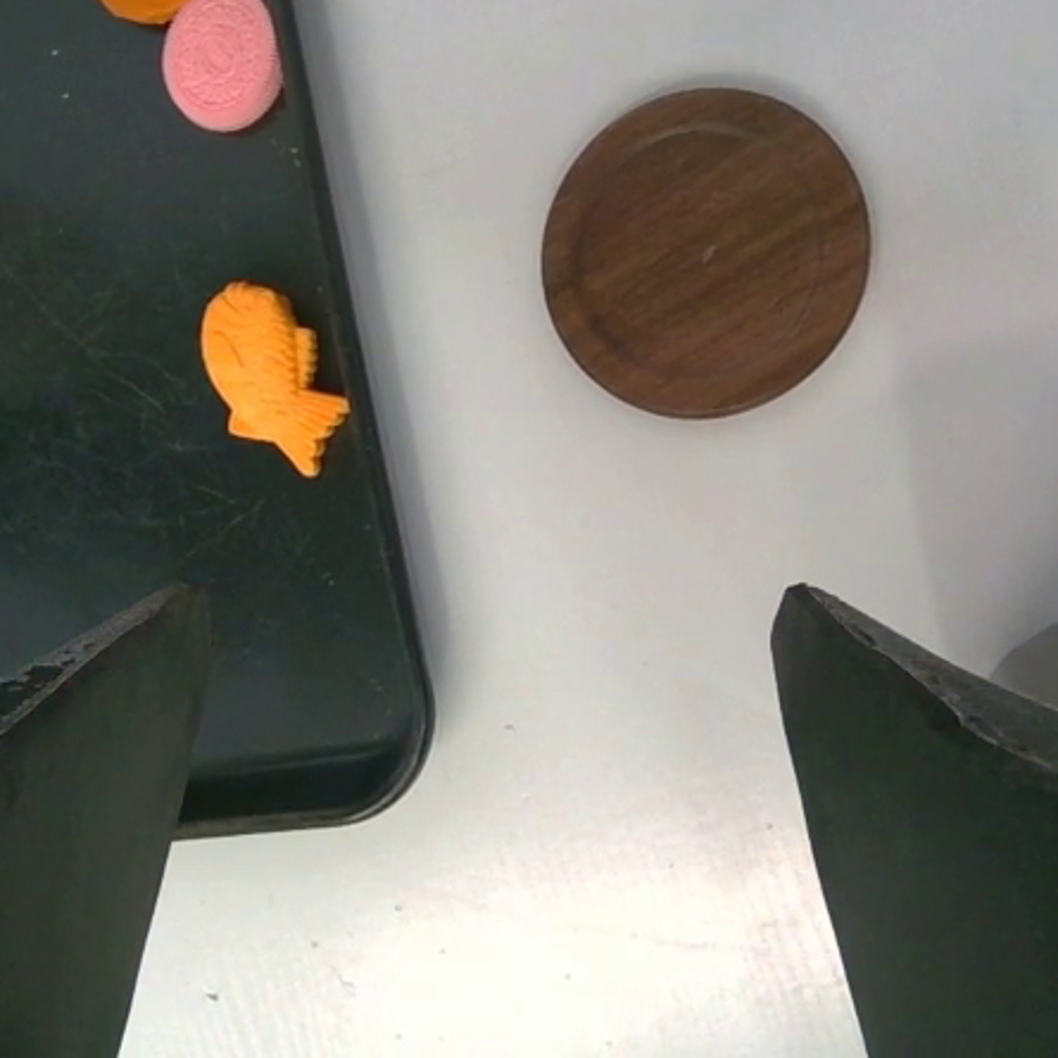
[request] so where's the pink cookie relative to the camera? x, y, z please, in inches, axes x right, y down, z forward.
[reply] (-3.5, -5.2, 12.8)
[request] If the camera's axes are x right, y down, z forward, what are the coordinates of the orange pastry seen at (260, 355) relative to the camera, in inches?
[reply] (-3.0, -1.6, 12.4)
